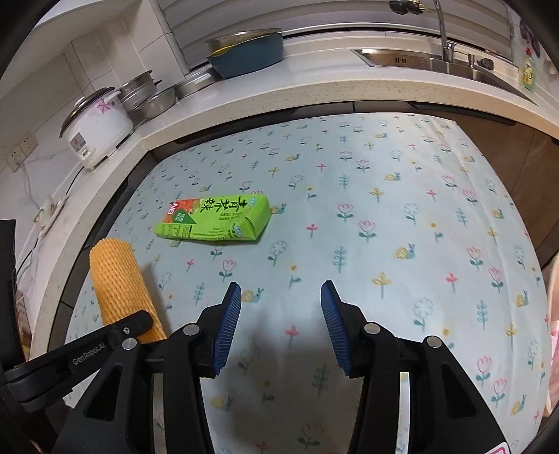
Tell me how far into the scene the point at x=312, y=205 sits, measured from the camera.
22.3 cm.

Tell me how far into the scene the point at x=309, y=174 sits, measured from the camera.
25.5 cm.

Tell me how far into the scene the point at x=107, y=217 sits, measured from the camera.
35.9 cm.

